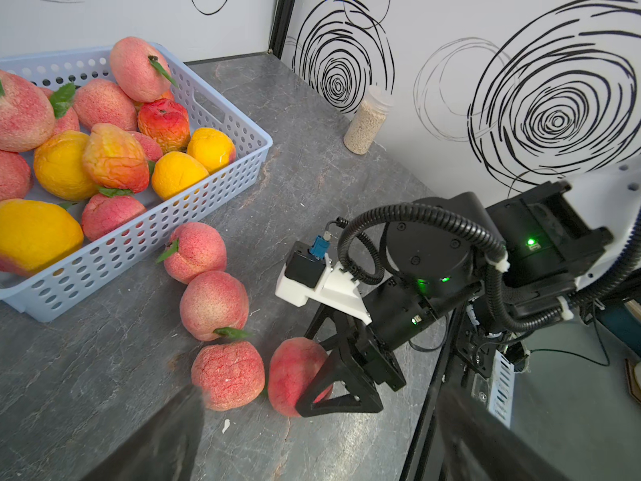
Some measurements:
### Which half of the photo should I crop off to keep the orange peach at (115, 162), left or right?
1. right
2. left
1. right

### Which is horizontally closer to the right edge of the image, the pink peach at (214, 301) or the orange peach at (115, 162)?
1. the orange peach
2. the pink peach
2. the pink peach

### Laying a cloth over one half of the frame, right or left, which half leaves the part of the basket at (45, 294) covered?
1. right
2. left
2. left

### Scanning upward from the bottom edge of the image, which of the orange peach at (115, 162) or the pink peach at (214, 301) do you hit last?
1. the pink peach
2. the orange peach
2. the orange peach

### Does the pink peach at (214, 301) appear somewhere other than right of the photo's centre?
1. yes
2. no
1. yes

